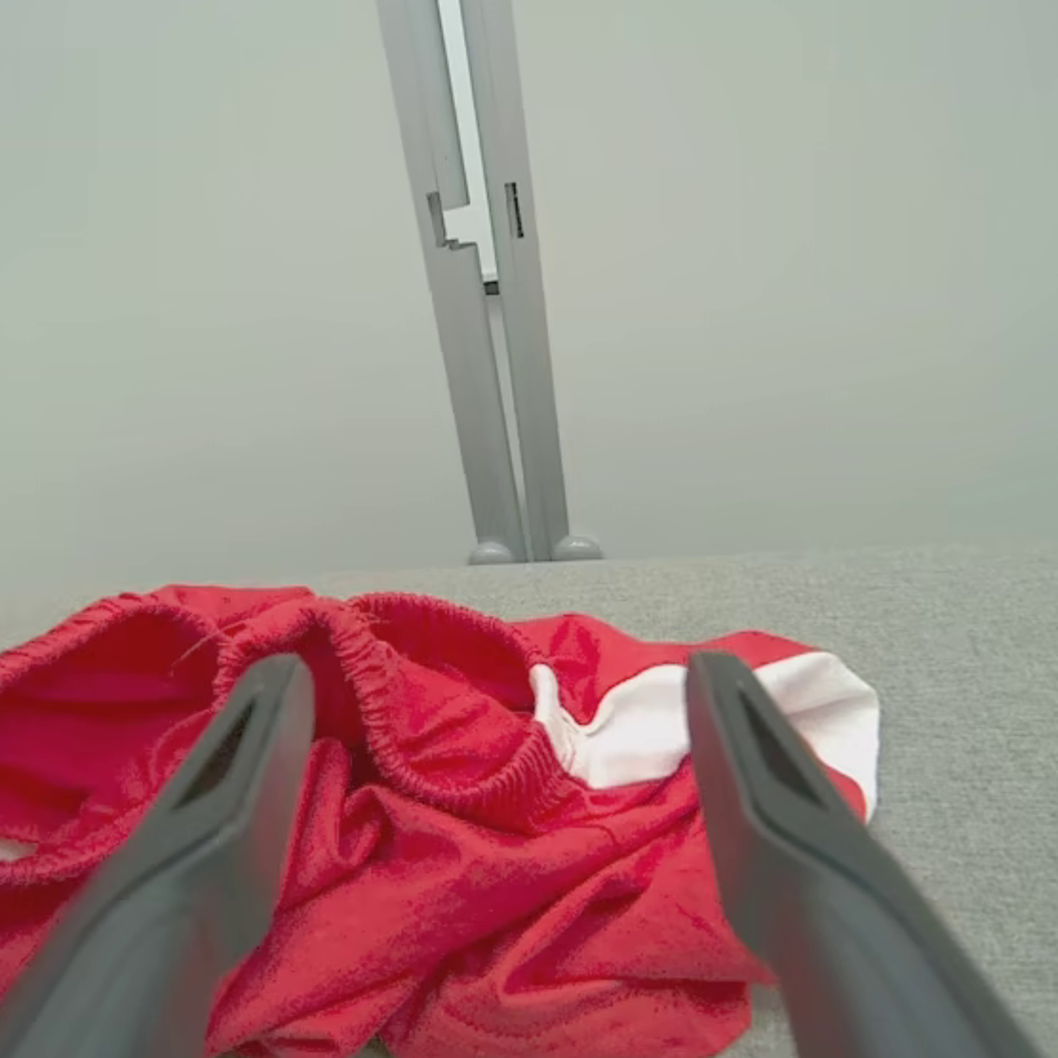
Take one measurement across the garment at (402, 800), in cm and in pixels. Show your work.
Real size ≈ 10.9 cm
Edges: (379, 1041), (423, 596)
Size in pixels = √((423 - 379)² + (1041 - 596)²) = 447 px
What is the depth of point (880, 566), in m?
0.383
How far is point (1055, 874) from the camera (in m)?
0.225
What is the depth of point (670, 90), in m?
0.575
